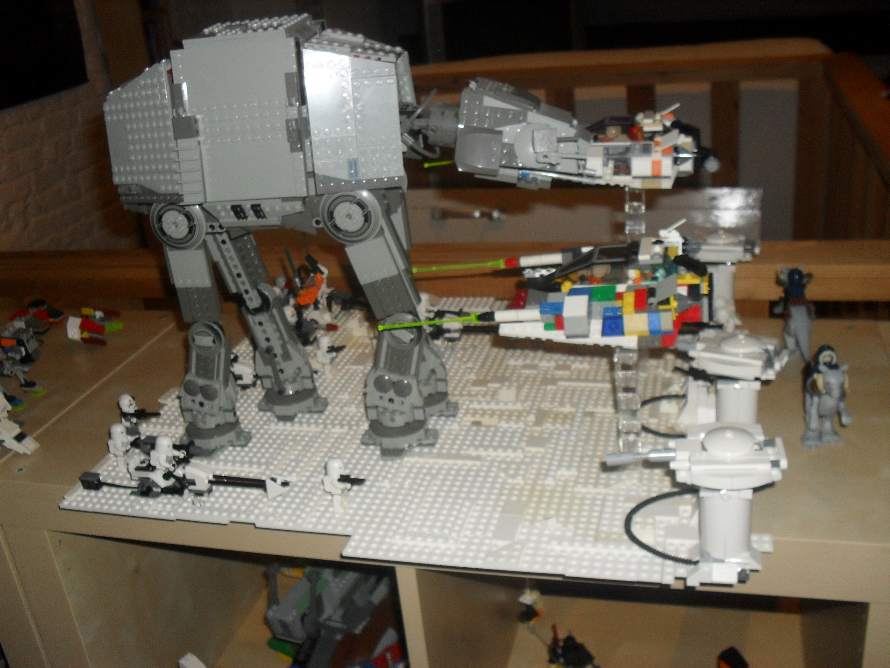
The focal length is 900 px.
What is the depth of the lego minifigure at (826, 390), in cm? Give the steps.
Endpoints: (825, 344), (821, 446)
Physical size ≈ 8.1 cm
Size in pixels = √((825 - 821)² + (446 - 344)²) = 102 px
Depth = focal length × physical size / size in pixels = 900 × 8.1 / 102 = 71.5 cm
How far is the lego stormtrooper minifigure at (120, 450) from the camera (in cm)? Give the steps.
Endpoints: (115, 423), (126, 471)
Physical size ≈ 4.3 cm
Size in pixels = √((126 - 115)² + (471 - 423)²) = 49 px
Depth = focal length × physical size / size in pixels = 900 × 4.3 / 49 = 79.0 cm
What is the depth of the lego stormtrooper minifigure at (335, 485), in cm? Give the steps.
Endpoints: (326, 463), (343, 510)
Physical size ≈ 3.7 cm
Size in pixels = √((343 - 326)² + (510 - 463)²) = 50 px
Depth = focal length × physical size / size in pixels = 900 × 3.7 / 50 = 66.6 cm
